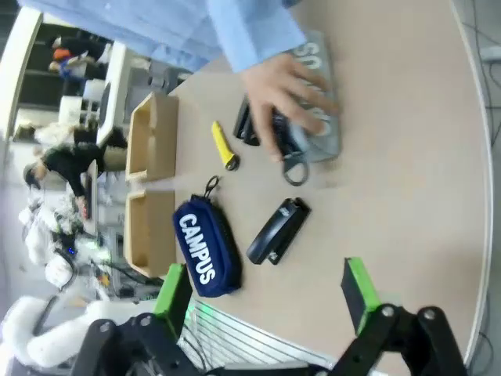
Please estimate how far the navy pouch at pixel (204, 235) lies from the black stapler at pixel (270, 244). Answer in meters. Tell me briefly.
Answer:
Straight line: 0.197 m.
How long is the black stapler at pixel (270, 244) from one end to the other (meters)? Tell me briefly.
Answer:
Maybe 0.118 m.
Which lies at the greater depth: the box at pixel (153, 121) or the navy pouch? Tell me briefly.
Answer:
It's the box.
